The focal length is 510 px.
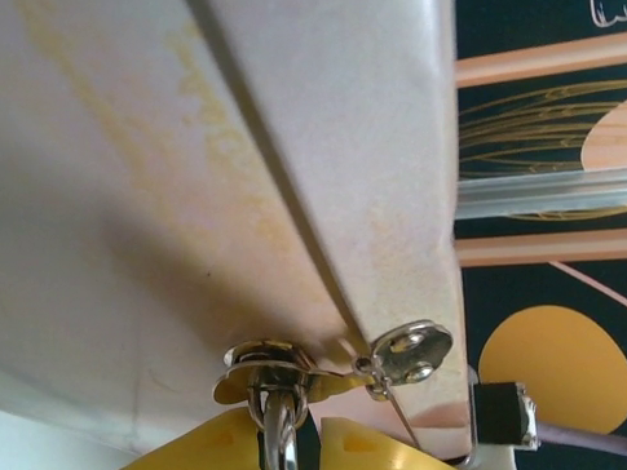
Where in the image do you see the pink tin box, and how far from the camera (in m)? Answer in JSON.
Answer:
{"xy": [132, 140], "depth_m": 0.042}

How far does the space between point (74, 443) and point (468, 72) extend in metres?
0.54

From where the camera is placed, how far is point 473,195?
30.57 inches

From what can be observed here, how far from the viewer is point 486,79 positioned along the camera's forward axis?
0.58 m

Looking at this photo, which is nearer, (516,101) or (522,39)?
(522,39)

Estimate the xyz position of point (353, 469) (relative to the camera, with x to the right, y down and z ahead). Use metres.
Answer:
(0.006, 0.033, 0.071)

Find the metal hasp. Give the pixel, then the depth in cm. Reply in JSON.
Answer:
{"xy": [274, 366], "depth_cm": 7.2}

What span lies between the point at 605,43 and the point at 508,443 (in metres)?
0.48

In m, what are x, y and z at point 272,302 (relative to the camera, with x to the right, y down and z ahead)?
(-0.005, 0.009, 0.064)

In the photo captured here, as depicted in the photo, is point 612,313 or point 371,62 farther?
point 612,313

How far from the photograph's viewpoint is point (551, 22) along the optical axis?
0.50m

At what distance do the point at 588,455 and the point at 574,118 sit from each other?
40.5 centimetres

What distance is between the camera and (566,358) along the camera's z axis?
67.0 cm

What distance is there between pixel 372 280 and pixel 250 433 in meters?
0.04

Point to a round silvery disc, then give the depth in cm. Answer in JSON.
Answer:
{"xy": [414, 350], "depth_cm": 7.4}

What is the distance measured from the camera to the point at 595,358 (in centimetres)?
66.1

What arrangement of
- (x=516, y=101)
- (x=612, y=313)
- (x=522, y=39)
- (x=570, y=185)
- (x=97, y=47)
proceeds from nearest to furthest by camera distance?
(x=97, y=47) < (x=522, y=39) < (x=516, y=101) < (x=612, y=313) < (x=570, y=185)

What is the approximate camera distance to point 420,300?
6.3cm

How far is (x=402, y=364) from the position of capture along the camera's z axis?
79mm

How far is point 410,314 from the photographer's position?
66 millimetres
